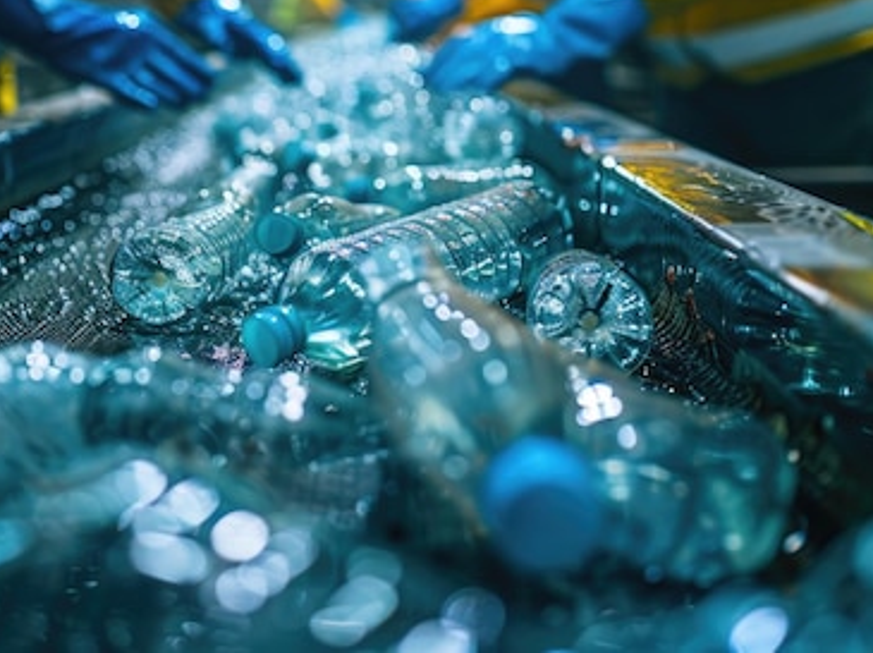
**How far does the camera sit from the blue rubber glove located at [96, 41], in millimetres? Digits only.**
863

**Is the teal plastic bottle located at [460, 245] less than 700 mm out from the lens?**
Yep

**Is the spot at [202, 505] less than 630 mm away from where the picture was taken?**
Yep

**Give the depth of the spot at [400, 281] relative to the camera. Give it in millimetres. Digits only.**
423

**Estimate the camera's range to the spot at [414, 498]. Give it in millimetres. Digits only.**
376

**What distance separates the spot at [812, 46] from the camera, in millimetres? Digits only.**
906

**Find the real distance, not the image one, between the teal plastic bottle located at [460, 245] and the blue rubber glove located at [96, 41]. Give it in millimetres. Digits only.**
393

